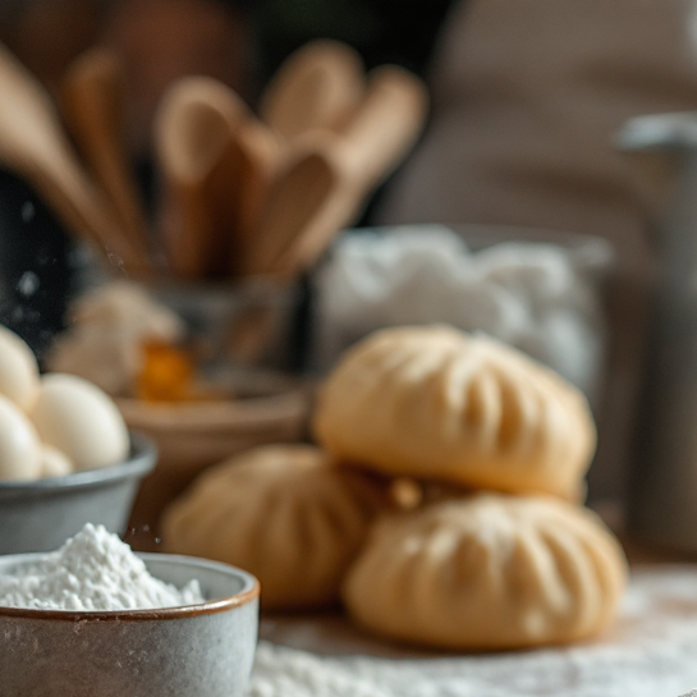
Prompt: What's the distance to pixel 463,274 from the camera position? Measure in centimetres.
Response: 115.3

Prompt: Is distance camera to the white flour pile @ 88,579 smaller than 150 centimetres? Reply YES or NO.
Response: YES

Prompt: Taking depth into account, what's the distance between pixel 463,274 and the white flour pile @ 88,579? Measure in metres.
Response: 0.356

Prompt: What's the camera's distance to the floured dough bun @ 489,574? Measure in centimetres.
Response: 99.8

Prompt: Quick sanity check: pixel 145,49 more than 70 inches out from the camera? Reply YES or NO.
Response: NO

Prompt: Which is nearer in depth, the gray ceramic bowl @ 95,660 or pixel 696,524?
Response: gray ceramic bowl @ 95,660

